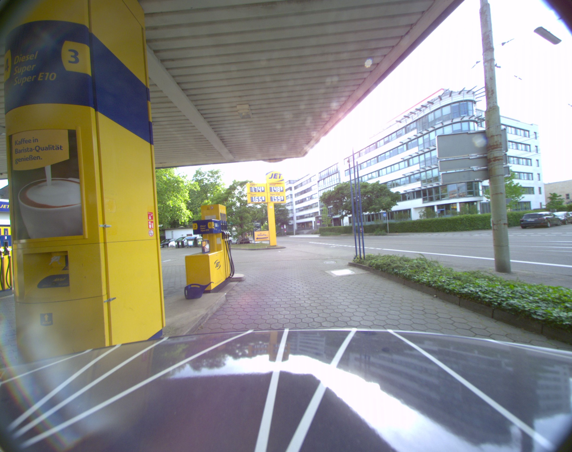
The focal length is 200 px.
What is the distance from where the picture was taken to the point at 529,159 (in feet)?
144

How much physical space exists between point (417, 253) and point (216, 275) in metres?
11.6

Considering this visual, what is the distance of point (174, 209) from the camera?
34.6 m

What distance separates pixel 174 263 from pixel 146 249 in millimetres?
12867

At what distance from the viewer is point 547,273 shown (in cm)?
640

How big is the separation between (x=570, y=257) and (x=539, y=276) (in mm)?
4014

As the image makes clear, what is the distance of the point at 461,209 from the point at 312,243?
21.9 meters

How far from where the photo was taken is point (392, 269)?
5.98 m

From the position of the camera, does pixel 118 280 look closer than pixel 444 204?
Yes

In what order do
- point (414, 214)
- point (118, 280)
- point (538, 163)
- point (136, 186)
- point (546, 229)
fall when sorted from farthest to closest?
point (538, 163), point (414, 214), point (546, 229), point (136, 186), point (118, 280)

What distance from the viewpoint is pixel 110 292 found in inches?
80.2

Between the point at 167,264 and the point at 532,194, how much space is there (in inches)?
2718

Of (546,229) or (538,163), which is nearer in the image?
(546,229)

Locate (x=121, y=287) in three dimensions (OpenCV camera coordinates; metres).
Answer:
(-1.79, 0.64, 2.18)

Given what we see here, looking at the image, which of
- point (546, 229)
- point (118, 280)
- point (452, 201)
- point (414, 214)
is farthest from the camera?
point (414, 214)

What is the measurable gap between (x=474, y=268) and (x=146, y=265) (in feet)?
32.8

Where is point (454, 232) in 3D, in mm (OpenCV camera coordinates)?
(20112, 512, 24071)

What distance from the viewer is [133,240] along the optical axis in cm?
239

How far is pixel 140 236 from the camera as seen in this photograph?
8.22ft

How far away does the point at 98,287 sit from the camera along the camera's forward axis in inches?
76.4

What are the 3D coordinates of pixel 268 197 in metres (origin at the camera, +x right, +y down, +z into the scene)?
(-1.93, -3.21, 20.83)

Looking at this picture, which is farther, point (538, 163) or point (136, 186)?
point (538, 163)

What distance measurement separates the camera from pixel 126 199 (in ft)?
7.70
